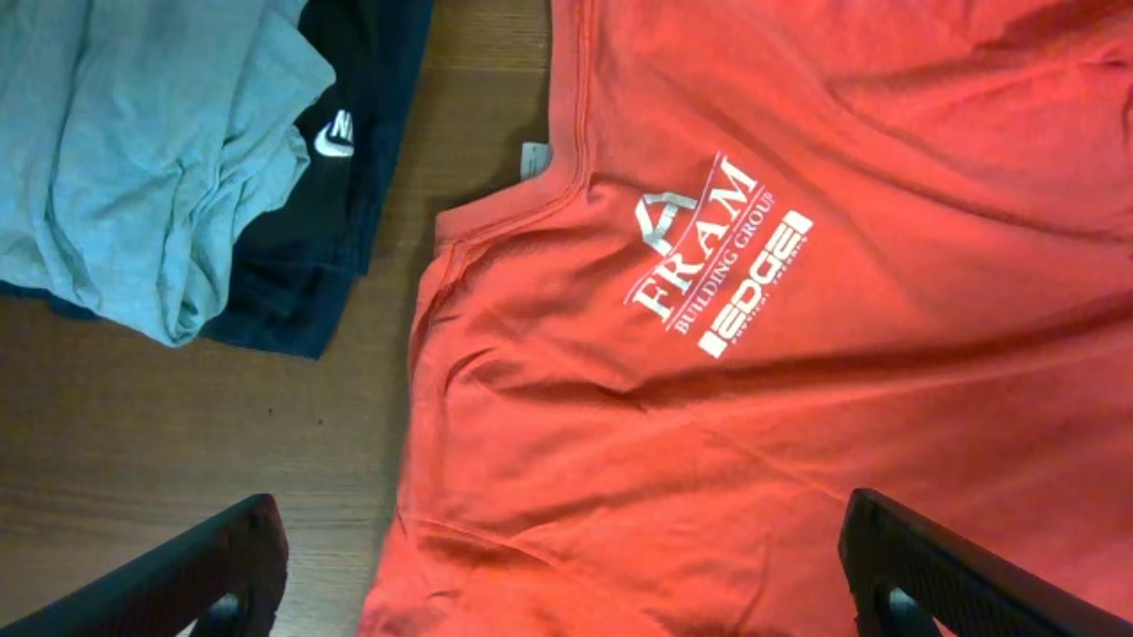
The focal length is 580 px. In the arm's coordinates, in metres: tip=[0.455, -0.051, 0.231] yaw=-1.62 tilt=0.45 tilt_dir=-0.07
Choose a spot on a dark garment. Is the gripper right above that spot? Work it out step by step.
Dark garment: pixel (305, 245)
Going straight down, the gripper lands at: (561, 377)
Offset right in the image ~ -0.133 m
Offset up in the image ~ 0.071 m
Image right, in the arm's axes = (cos(yaw), sin(yaw)) = (cos(-1.62), sin(-1.62)) = (-0.049, -0.999)
Image up, in the arm's axes = (-sin(yaw), cos(yaw)) = (0.999, -0.049)
Move = offset right * image right + offset up * image up = -0.133 * (-0.049, -0.999) + 0.071 * (0.999, -0.049) = (0.077, 0.129) m
New position = tip + move = (0.455, -0.051) + (0.077, 0.129) = (0.532, 0.078) m
Length of the move = sqrt(0.077**2 + 0.129**2) = 0.150 m
Lined up (within 0.02 m)? 0.150 >= 0.02, so no
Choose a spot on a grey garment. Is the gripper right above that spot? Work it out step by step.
Grey garment: pixel (160, 89)
Going straight down, the gripper lands at: (561, 377)
Offset right in the image ~ -0.172 m
Offset up in the image ~ 0.130 m
Image right, in the arm's axes = (cos(yaw), sin(yaw)) = (cos(-1.62), sin(-1.62)) = (-0.049, -0.999)
Image up, in the arm's axes = (-sin(yaw), cos(yaw)) = (0.999, -0.049)
Move = offset right * image right + offset up * image up = -0.172 * (-0.049, -0.999) + 0.130 * (0.999, -0.049) = (0.138, 0.165) m
New position = tip + move = (0.455, -0.051) + (0.138, 0.165) = (0.593, 0.114) m
Length of the move = sqrt(0.138**2 + 0.165**2) = 0.215 m
Lined up (within 0.02 m)? 0.215 >= 0.02, so no
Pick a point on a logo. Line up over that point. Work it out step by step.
Logo: pixel (337, 135)
Going straight down, the gripper lands at: (561, 377)
Offset right in the image ~ -0.113 m
Offset up in the image ~ 0.125 m
Image right, in the arm's axes = (cos(yaw), sin(yaw)) = (cos(-1.62), sin(-1.62)) = (-0.049, -0.999)
Image up, in the arm's axes = (-sin(yaw), cos(yaw)) = (0.999, -0.049)
Move = offset right * image right + offset up * image up = -0.113 * (-0.049, -0.999) + 0.125 * (0.999, -0.049) = (0.130, 0.107) m
New position = tip + move = (0.455, -0.051) + (0.130, 0.107) = (0.585, 0.056) m
Length of the move = sqrt(0.130**2 + 0.107**2) = 0.168 m
Lined up already (within 0.02 m)? 0.168 >= 0.02, so no
